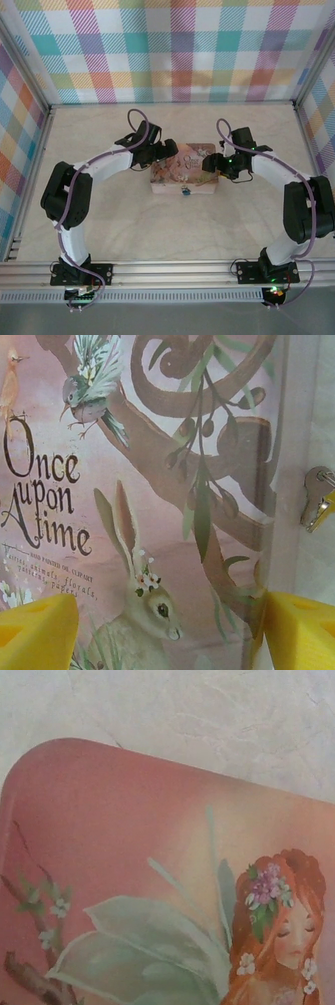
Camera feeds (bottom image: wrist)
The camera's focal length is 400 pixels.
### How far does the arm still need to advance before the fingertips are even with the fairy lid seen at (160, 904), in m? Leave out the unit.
0.008

